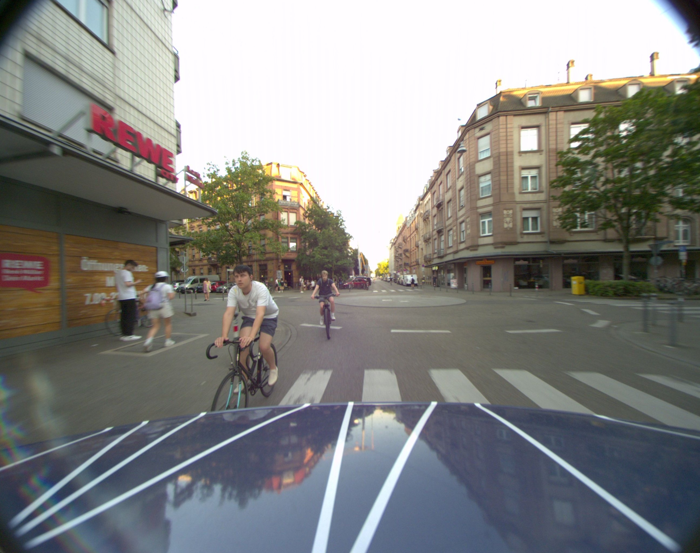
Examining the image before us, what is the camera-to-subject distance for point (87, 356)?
16.8ft

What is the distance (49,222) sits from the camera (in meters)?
5.28

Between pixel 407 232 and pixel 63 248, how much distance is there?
212ft

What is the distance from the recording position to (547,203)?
2082cm

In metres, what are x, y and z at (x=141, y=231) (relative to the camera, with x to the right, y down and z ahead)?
(-6.31, -1.43, 7.37)

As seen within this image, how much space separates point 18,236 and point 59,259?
0.72m

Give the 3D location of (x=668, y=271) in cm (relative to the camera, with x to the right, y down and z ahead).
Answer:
(2558, -61, 1984)

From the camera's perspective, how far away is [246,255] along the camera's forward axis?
34.7 metres

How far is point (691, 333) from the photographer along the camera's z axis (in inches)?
257

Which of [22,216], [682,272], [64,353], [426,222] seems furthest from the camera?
[426,222]

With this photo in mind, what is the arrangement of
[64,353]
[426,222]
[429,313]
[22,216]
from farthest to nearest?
[426,222], [429,313], [64,353], [22,216]

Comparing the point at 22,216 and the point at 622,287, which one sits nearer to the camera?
the point at 22,216

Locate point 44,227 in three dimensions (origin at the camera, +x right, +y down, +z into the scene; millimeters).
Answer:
(-6494, -1094, 5210)

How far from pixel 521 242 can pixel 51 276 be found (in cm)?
2638

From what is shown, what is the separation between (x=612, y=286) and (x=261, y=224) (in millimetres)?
31697

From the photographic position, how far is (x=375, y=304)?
43.4 ft

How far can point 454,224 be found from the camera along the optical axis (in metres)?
27.9

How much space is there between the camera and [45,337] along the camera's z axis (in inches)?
204

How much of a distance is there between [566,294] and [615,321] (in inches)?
482

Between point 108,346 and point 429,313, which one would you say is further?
point 429,313

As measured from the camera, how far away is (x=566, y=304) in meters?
12.7

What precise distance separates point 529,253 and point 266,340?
24.4 m
